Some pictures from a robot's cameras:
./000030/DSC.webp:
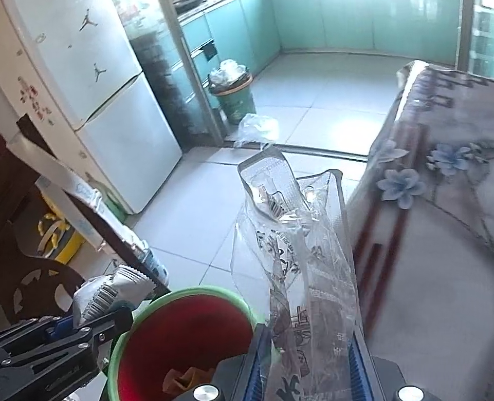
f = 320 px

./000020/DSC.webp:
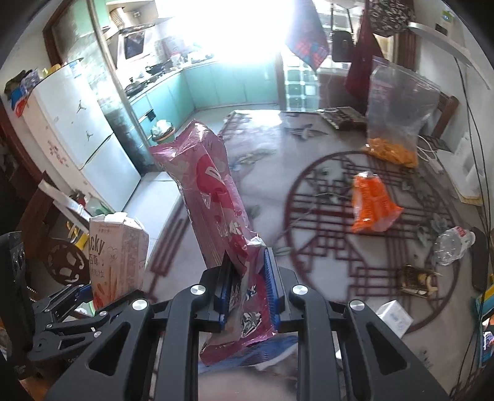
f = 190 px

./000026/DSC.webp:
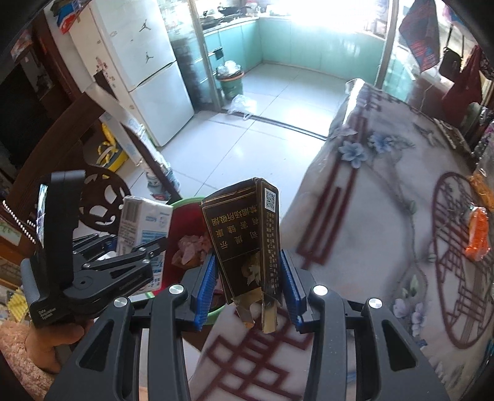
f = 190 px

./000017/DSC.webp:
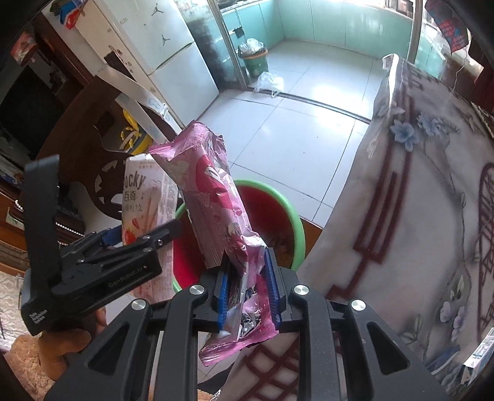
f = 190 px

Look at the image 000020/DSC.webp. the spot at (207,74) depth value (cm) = 211.0
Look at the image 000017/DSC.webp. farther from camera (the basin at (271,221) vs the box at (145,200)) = basin
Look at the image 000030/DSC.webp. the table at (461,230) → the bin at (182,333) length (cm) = 42.5
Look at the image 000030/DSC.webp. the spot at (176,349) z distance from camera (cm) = 47.0
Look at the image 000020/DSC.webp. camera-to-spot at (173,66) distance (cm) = 204.0
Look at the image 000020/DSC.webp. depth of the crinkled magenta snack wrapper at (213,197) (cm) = 9.9
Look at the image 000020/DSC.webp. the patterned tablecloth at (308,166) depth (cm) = 41.0
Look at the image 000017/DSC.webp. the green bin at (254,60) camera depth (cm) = 131.6
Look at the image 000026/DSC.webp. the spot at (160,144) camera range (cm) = 143.7
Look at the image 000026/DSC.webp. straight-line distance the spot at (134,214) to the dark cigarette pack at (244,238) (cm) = 13.6
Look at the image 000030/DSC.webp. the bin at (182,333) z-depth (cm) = 46.9
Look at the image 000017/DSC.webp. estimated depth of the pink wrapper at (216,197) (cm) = 9.8
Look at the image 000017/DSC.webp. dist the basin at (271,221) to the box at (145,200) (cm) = 25.3
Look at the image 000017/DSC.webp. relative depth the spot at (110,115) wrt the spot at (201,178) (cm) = 159.3
